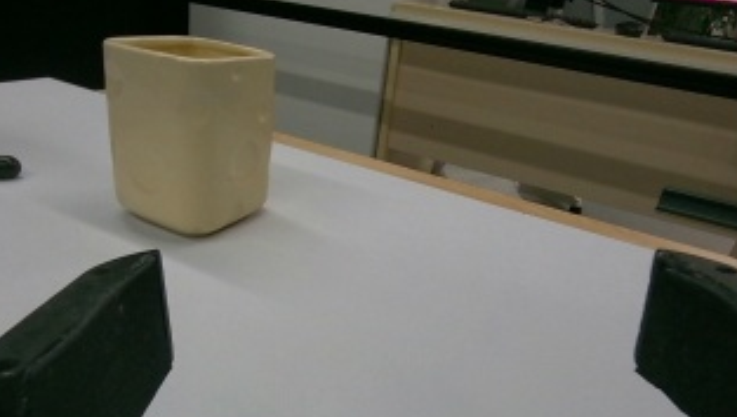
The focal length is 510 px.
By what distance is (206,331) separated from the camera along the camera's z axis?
9.33 inches

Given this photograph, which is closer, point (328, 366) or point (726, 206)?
point (328, 366)

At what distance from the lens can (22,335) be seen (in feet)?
0.199

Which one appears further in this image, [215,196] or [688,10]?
[688,10]

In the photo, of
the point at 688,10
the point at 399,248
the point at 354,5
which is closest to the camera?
the point at 399,248

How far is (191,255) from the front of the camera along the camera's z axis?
29.9 cm

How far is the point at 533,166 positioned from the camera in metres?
1.464

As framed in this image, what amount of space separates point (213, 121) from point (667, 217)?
1368 millimetres

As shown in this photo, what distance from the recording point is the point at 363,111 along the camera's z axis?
1605mm

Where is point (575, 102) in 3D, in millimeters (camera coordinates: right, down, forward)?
(540, -275, 1360)

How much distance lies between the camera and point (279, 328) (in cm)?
24.7

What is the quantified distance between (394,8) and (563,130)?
0.575 meters

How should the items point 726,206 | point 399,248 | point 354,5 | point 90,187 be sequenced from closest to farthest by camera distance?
point 399,248 → point 90,187 → point 726,206 → point 354,5

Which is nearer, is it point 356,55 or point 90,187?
point 90,187

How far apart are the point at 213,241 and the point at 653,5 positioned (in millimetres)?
1963

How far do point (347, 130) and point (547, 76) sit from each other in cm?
61.2

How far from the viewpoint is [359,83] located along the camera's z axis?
1580mm

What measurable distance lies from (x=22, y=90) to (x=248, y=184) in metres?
0.422

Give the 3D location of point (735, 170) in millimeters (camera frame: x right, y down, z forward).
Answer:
(876, -89, 1236)

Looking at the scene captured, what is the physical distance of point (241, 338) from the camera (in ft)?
0.773

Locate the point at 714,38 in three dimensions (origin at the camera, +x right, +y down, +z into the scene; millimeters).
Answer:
(890, -435, 1351)

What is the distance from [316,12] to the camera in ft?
4.123

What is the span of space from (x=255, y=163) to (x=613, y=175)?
126.7 centimetres
